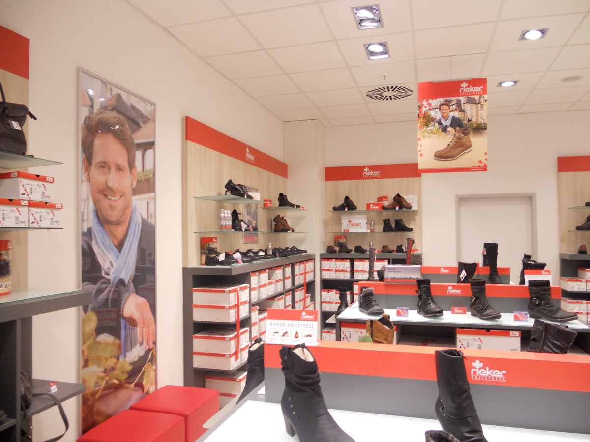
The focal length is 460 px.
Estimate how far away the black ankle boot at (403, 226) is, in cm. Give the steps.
Edge pixels: (394, 228), (413, 228)
Real size ≈ 25.2 cm
Size in pixels = 413 - 394 = 19 px
Distance = focal length * real size / size in pixels = 460 * 25.2 / 19 = 610.1 cm
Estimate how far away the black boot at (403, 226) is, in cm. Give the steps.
Edge pixels: (394, 228), (413, 228)
Real size ≈ 25.4 cm
Size in pixels = 413 - 394 = 19 px
Distance = focal length * real size / size in pixels = 460 * 25.4 / 19 = 614.9 cm
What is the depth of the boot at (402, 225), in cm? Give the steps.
Edge pixels: (394, 228), (413, 228)
Real size ≈ 25.4 cm
Size in pixels = 413 - 394 = 19 px
Distance = focal length * real size / size in pixels = 460 * 25.4 / 19 = 614.9 cm
